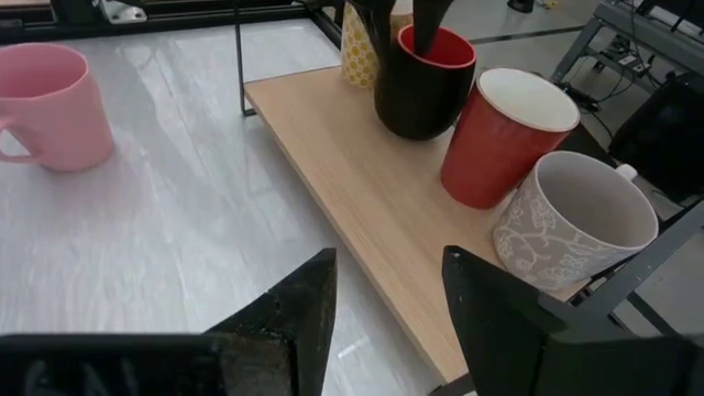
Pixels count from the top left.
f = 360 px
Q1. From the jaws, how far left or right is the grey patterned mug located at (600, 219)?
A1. 8.0 inches to the right

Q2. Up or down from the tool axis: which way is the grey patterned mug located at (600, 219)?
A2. down

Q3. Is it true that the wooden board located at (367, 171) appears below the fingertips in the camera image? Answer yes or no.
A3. no

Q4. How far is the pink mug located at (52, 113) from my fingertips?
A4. 13.8 inches

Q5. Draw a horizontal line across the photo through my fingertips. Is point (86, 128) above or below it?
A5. above

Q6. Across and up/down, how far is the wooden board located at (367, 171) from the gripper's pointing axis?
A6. 0.1 inches to the right, 2.0 inches down

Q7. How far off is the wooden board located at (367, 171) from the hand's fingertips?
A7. 11.0 inches

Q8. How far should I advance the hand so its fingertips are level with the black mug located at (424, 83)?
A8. 10.8 inches

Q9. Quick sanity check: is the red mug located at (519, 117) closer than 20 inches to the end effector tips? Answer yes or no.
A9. yes

